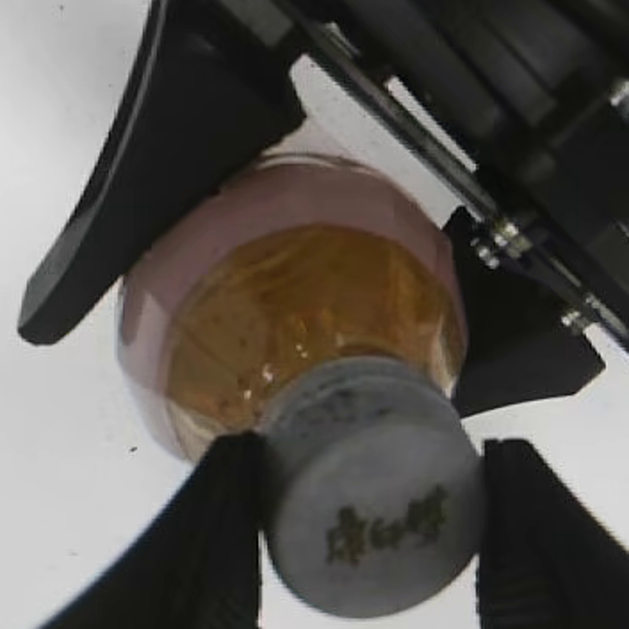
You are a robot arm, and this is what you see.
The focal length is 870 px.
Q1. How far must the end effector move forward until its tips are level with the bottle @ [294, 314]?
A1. 0.020 meters

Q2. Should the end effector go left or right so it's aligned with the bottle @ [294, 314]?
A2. left

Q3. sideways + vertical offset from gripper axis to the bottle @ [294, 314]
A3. left 0.012 meters and up 0.021 meters

